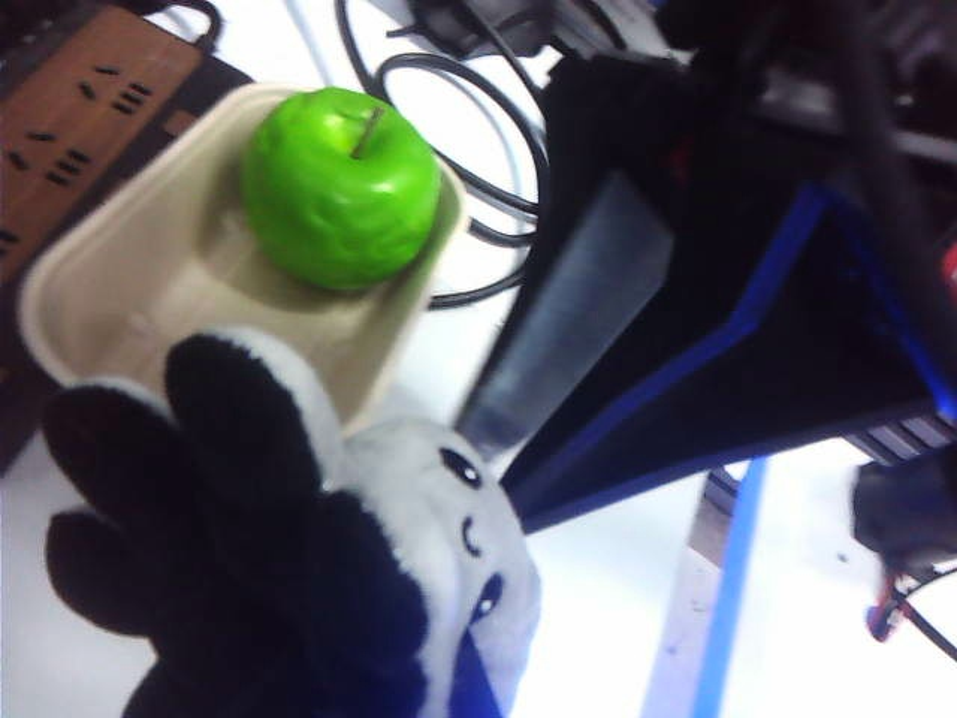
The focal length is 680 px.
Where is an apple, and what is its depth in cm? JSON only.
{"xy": [340, 175], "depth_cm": 25.7}
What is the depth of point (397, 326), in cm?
26.6
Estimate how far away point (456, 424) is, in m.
0.143
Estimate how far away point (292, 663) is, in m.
0.089
